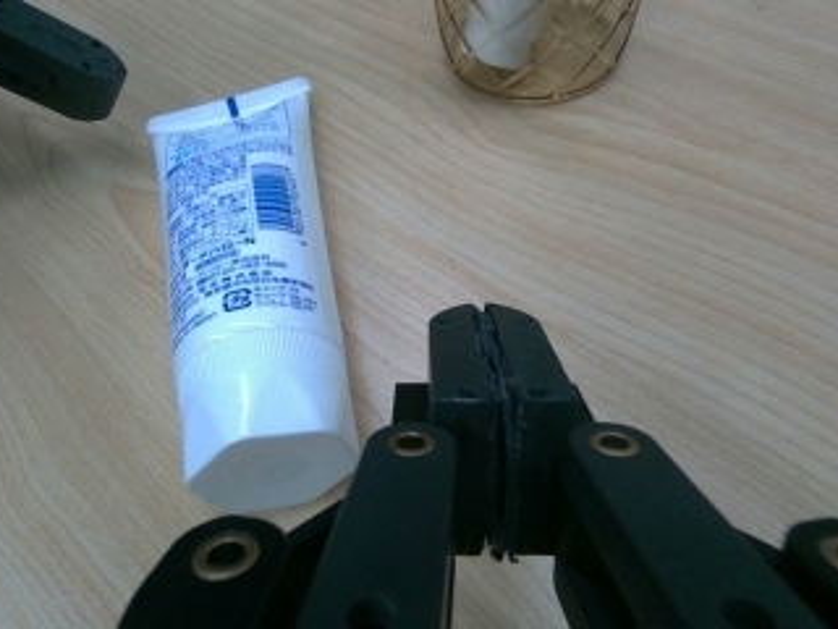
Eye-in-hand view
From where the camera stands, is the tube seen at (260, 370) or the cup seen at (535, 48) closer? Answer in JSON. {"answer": "tube"}
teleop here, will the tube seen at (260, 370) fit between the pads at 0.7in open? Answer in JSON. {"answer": false}
